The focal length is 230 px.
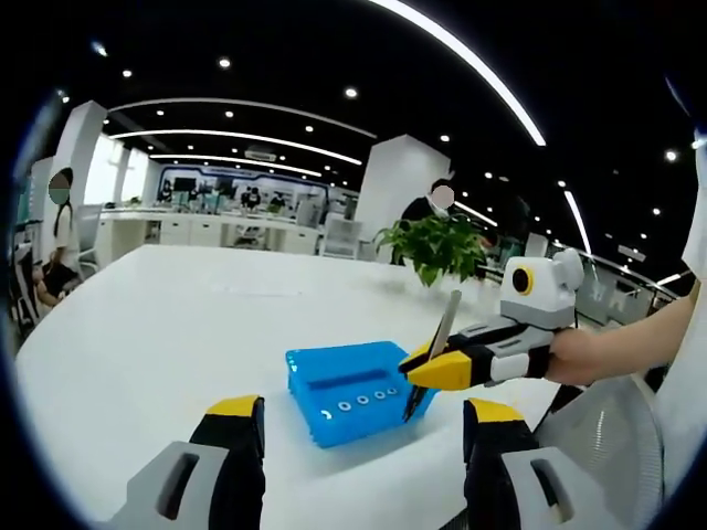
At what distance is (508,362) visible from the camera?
0.147 metres

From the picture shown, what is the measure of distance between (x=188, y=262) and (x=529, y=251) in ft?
19.700

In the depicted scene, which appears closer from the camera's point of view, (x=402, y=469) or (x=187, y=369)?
(x=402, y=469)

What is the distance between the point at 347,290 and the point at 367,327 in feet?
0.808

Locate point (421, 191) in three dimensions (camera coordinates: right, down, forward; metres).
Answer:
(0.831, -1.441, 3.211)

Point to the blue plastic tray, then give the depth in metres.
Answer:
(315,381), 0.290 metres

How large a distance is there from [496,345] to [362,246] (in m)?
2.992

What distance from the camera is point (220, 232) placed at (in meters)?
2.174

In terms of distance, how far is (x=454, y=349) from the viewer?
186 mm

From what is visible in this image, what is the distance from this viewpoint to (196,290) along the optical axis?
0.460m

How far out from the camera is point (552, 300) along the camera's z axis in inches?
6.01

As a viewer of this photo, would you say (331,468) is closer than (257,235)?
Yes

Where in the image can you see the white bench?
(144,331)

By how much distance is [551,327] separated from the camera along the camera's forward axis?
154 mm

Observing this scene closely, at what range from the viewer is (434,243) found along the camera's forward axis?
2.327 ft

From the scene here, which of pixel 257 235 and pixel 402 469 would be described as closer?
pixel 402 469

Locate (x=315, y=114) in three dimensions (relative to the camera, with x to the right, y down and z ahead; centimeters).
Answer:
(-81.4, -279.6, 292.2)

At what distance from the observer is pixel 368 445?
0.212 metres

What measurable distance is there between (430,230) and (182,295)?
2.464 ft
